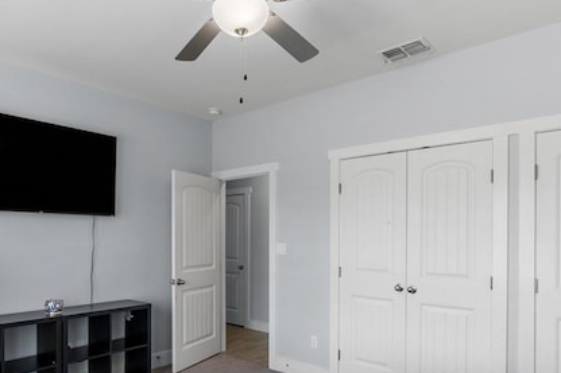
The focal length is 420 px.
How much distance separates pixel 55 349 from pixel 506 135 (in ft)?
11.6

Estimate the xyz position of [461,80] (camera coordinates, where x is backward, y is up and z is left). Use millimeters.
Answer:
(-3119, 751, -1299)

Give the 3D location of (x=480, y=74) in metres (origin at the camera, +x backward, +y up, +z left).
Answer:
(-3.04, 0.77, -1.39)

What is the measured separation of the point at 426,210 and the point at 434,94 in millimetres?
872

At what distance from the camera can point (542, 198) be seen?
2701 millimetres

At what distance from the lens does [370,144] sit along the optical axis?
3.53 m

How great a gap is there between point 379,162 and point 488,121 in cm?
83

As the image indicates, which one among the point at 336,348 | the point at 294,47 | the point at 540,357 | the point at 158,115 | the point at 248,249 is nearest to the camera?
the point at 294,47

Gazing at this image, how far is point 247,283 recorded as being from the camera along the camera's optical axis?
5.94 m

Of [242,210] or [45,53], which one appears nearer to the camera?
[45,53]

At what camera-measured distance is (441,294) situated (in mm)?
3048

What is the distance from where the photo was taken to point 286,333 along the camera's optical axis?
3911 mm

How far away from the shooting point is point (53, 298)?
329 cm

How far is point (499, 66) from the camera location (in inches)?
116

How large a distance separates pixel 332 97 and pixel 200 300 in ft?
7.81

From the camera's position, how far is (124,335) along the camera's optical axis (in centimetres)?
369

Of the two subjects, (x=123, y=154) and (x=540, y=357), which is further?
(x=123, y=154)

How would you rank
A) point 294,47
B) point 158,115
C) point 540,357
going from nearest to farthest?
point 294,47 → point 540,357 → point 158,115

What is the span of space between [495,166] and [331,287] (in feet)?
5.32

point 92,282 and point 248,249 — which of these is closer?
point 92,282

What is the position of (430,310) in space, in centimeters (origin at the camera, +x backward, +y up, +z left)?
(-309, -94, -113)

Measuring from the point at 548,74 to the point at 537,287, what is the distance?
1.36 m

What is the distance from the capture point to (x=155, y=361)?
13.0ft
